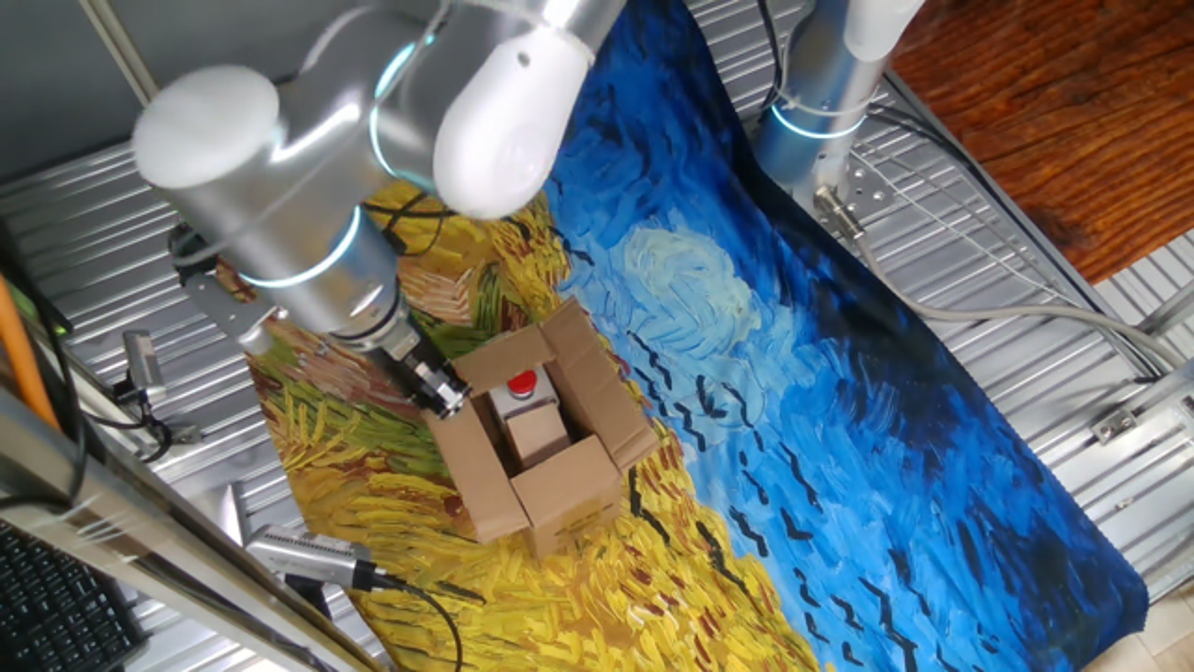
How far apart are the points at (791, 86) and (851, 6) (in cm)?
15.6
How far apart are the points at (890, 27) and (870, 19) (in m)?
0.04
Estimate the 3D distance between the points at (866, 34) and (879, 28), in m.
0.01
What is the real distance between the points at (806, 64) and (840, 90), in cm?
5.1
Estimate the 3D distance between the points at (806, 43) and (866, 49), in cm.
7.0
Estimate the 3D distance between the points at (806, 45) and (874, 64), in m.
0.08
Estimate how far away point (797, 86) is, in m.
1.03
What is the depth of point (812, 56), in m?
0.99
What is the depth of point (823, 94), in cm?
101.7
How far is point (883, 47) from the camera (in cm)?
96.3
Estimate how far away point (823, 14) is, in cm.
93.8
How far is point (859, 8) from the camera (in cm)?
88.5
